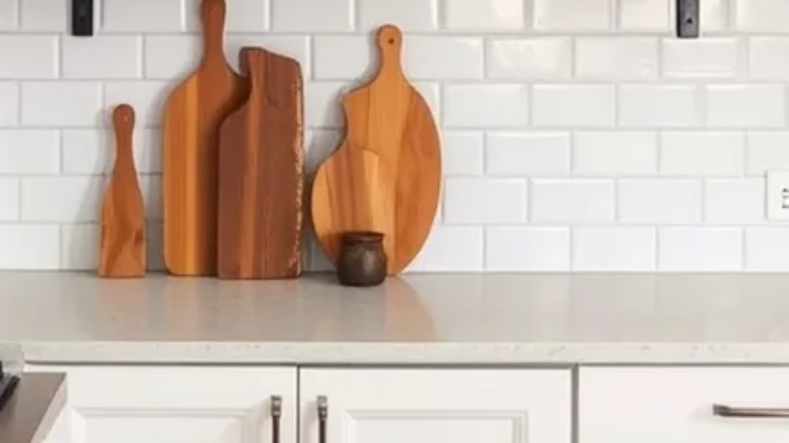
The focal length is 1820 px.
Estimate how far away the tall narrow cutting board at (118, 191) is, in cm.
328.7
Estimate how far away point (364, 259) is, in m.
3.158
